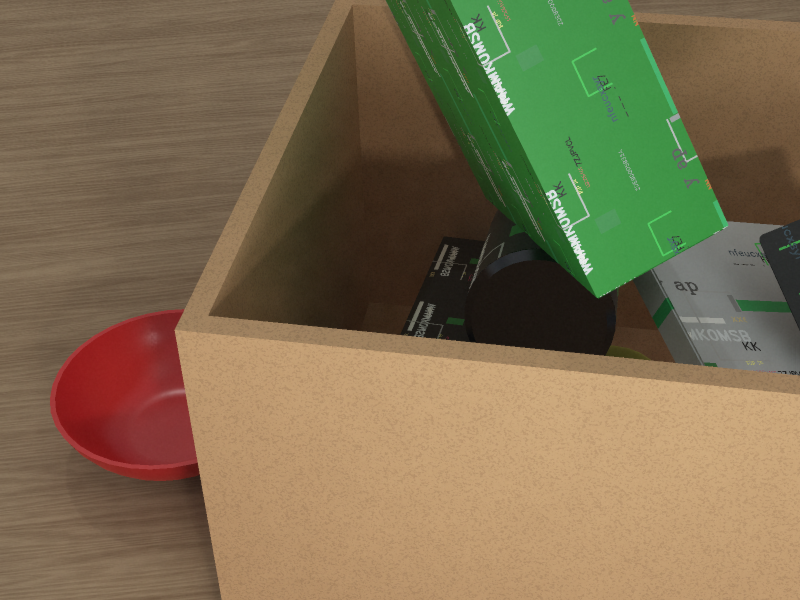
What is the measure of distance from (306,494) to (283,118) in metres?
0.193

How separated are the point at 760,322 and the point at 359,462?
0.226 metres

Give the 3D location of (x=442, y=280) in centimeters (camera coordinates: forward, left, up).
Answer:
(80.2, -2.5, 1.1)

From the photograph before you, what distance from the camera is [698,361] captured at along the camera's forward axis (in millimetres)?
649

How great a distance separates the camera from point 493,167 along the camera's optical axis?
668 millimetres

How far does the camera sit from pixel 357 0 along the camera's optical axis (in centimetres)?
78.3

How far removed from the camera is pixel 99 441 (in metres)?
0.810

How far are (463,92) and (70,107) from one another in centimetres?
58.5

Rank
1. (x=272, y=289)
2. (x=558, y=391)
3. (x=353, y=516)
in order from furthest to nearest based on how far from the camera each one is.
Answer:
(x=272, y=289), (x=353, y=516), (x=558, y=391)

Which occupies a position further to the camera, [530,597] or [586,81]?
[530,597]

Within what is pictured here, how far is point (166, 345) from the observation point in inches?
33.81

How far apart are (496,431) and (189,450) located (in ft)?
0.983

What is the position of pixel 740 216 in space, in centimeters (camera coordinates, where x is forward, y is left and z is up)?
(81.9, -20.2, 5.0)

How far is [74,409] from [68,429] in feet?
0.081

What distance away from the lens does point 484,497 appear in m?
0.590

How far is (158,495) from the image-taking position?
0.791m

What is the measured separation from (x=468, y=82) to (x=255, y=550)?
236 millimetres

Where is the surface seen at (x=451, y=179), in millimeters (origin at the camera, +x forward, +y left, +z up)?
(842, -31, 73)

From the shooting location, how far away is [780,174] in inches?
31.35

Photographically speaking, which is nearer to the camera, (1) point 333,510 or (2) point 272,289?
(1) point 333,510

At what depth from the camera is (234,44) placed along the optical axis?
47.38 inches

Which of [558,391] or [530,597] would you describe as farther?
[530,597]

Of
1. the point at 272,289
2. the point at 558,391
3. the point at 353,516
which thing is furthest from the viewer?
the point at 272,289
